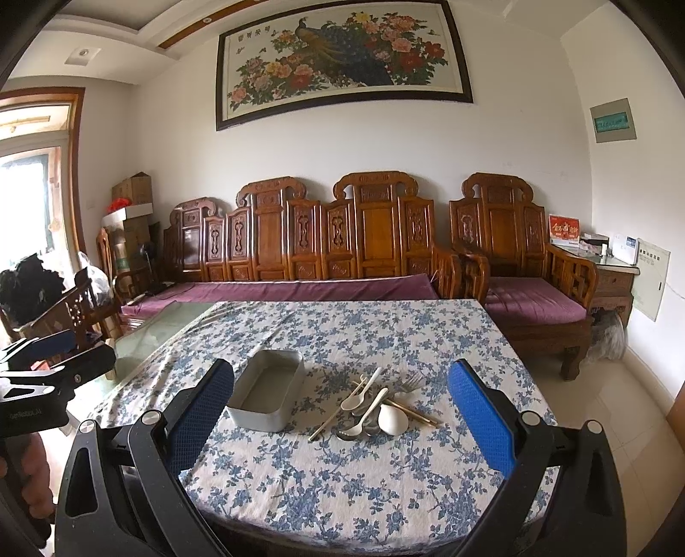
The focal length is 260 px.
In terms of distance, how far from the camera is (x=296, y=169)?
5.280 feet

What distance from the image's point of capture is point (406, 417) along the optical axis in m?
0.436

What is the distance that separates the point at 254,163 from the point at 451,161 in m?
1.318

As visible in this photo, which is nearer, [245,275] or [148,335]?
[148,335]

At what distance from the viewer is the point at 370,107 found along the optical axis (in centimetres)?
139.3

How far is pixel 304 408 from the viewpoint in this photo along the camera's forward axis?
0.496m

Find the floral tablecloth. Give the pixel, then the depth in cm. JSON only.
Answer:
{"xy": [343, 480], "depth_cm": 33.1}

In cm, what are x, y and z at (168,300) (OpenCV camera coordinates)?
(-113.4, 7.6, 146.0)

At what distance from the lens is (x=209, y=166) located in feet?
5.533

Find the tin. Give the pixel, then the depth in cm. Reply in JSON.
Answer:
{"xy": [266, 396], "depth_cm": 52.8}

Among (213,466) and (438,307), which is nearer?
(213,466)

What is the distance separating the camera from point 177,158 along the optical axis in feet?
5.561

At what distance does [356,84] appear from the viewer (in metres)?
1.329

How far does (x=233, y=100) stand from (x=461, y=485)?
2293 millimetres

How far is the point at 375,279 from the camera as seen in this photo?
153.6 centimetres

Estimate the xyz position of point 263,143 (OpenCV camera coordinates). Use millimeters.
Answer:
(-539, -1014, 1577)

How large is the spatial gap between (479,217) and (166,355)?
1.717 metres

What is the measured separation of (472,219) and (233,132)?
5.786 feet

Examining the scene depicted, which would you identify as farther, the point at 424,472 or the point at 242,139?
the point at 242,139
